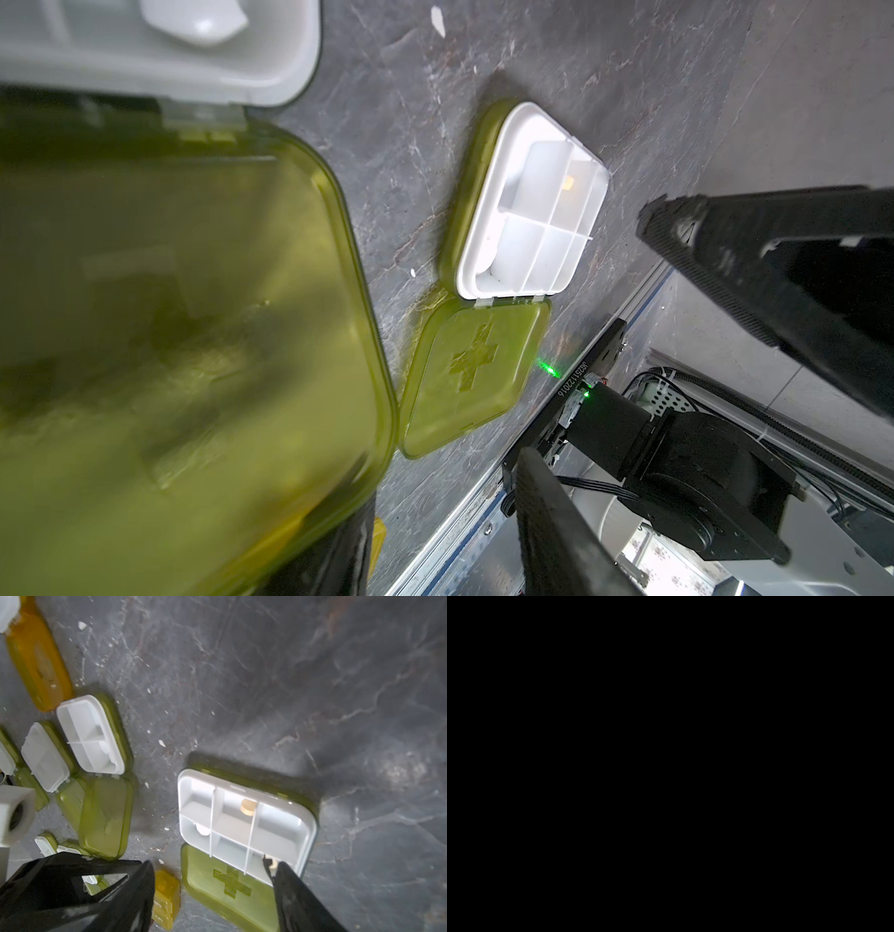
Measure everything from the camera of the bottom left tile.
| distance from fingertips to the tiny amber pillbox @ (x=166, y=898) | 6.3 inches. |
